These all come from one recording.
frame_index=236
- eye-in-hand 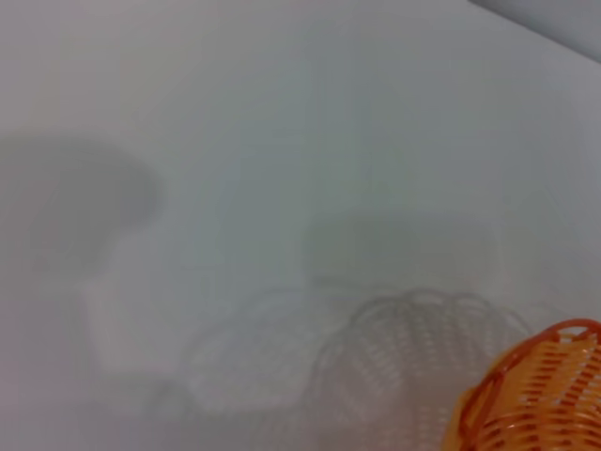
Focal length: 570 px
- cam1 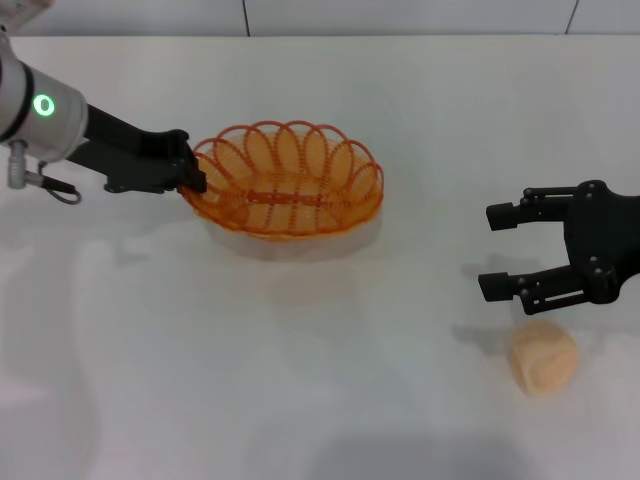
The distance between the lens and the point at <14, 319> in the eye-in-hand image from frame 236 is 188 mm.
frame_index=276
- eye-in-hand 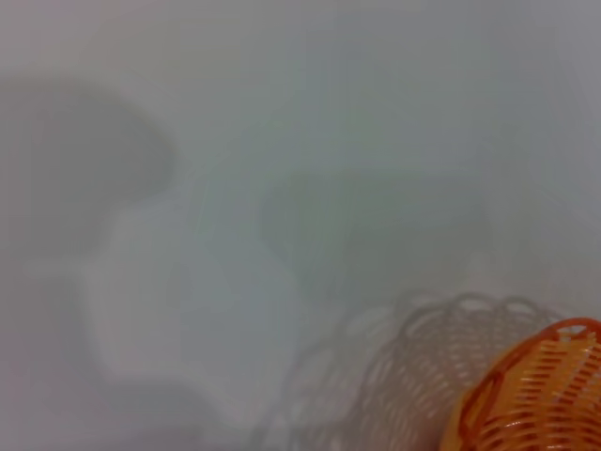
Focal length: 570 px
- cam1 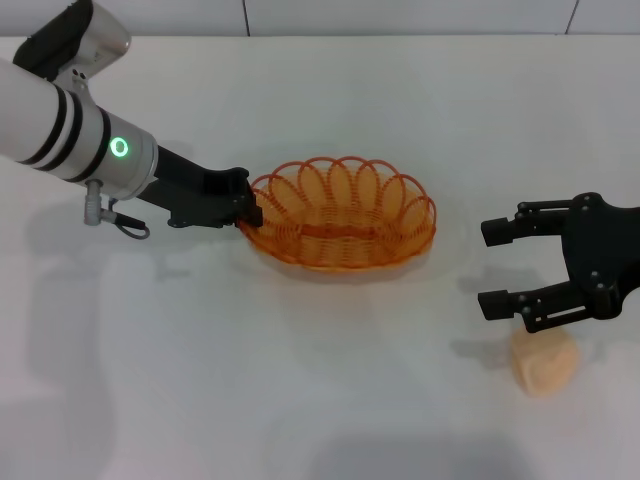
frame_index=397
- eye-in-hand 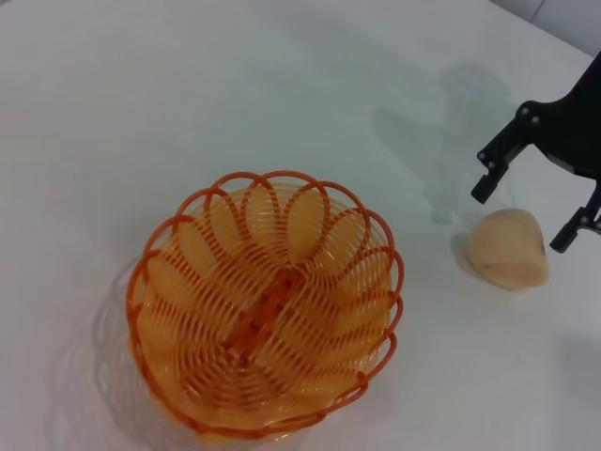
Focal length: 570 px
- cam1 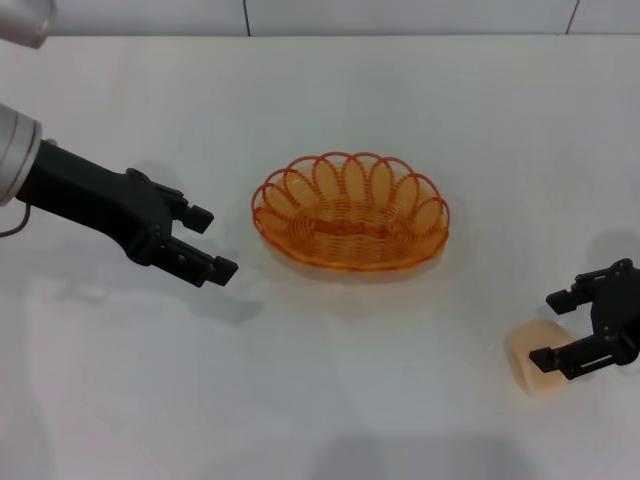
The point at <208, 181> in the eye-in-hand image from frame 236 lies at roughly 238 mm from the camera.
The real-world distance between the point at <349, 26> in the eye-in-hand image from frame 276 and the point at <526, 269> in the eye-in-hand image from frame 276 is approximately 142 mm.
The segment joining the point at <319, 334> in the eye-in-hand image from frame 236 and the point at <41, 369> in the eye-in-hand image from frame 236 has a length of 109 mm.
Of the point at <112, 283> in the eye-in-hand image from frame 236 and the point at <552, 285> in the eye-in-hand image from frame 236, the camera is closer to the point at <112, 283> in the eye-in-hand image from frame 236.
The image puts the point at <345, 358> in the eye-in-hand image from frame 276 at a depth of 208 mm.
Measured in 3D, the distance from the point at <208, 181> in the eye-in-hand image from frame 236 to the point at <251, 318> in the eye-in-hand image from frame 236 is 59 mm.
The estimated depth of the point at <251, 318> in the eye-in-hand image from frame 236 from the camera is 231 mm.
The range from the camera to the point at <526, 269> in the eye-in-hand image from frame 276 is 279 mm.
